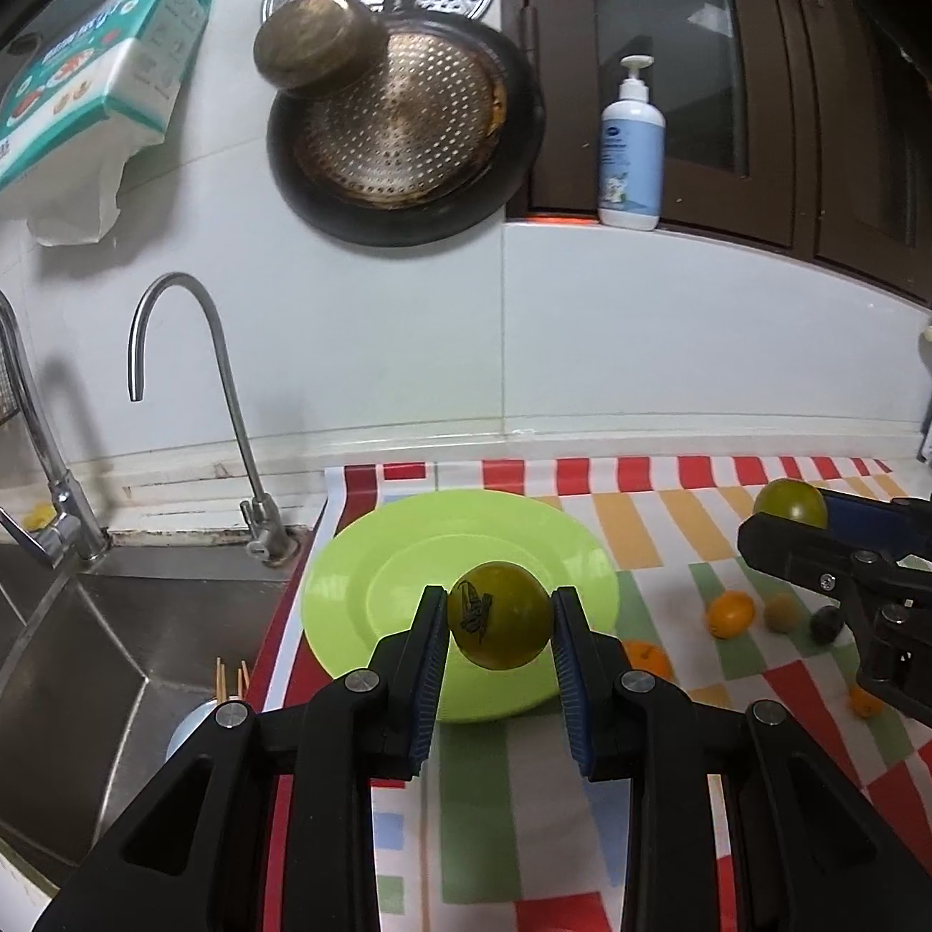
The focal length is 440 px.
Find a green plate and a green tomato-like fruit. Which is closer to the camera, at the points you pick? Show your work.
Green plate: pixel (362, 590), depth ≈ 30.3 cm
Green tomato-like fruit: pixel (497, 606), depth ≈ 10.8 cm
Comparison: 10.8 < 30.3
Answer: green tomato-like fruit
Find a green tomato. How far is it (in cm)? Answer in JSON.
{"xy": [792, 500], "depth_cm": 13.3}
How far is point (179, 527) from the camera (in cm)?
38.1
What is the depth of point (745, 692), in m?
0.227
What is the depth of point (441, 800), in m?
0.183
